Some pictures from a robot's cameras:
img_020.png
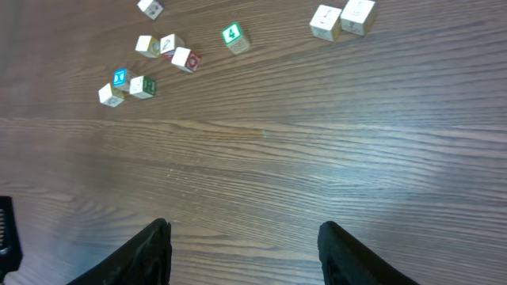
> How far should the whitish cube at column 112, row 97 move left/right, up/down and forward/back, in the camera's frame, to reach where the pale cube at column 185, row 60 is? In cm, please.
15.8 centimeters to the right, 4.7 centimeters up and 7.1 centimeters back.
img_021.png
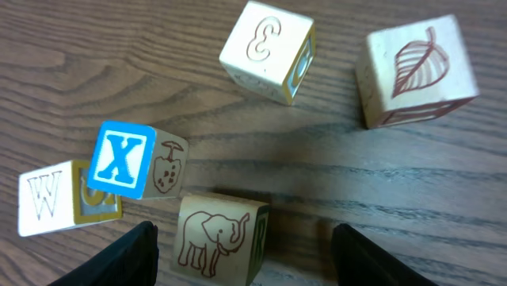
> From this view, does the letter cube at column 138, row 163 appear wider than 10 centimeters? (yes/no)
No.
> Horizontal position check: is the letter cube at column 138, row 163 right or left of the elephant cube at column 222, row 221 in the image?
Left.
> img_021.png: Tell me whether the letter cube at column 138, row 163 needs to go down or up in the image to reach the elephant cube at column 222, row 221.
Down.
